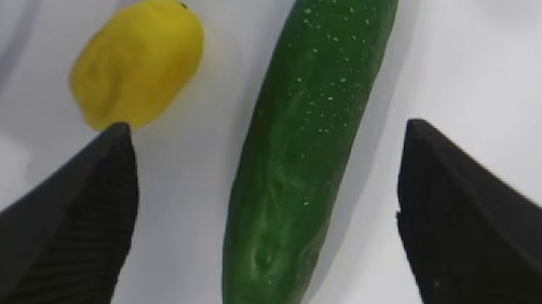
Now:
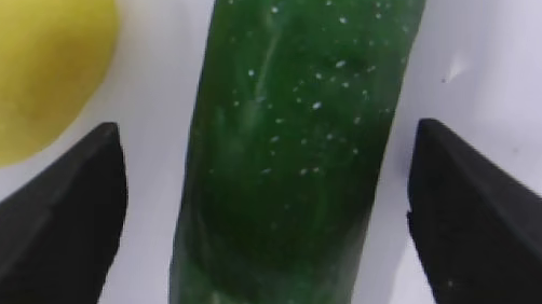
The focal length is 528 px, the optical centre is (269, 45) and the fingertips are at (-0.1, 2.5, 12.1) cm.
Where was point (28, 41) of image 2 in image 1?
[165, 55]
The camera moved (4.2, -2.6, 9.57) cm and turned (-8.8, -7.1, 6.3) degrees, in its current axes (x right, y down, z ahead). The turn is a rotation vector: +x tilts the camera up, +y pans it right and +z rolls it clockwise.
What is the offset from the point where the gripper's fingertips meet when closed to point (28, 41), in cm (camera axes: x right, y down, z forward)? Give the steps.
Same point in image 1: (165, 55)
Lens distortion: small
Without the rotation = (165, 55) rotated by (8.8, 7.1, -6.3) degrees = (228, -18)
Disparity in x = 228 − 28 = 200 px
Pixels from centre = 228 − 269 = -41 px
Depth = (focal length × move right − pixels from centre × move ahead) ÷ disparity = (528 × 4.2 − (-41) × 9.57) ÷ 200 = (2217.6 − (-392.37)) ÷ 200 = 2609.97 ÷ 200 = 13.0 cm
Right of the camera = (x − centre x) × depth ÷ focal length = (28 − 269) × 13.0 ÷ 528 = -5.9 cm
Down from the camera = (y − centre y) × depth ÷ focal length = (41 − 45) × 13.0 ÷ 528 = -0.1 cm
From the fingertips = (right, down, depth) − fingertips = (-5.9, -0.1, 13.0) − (-0.1, 2.5, 12.1) = (-5.8, -2.6, 0.9) cm
Would the fingertips close on that exact spot? no
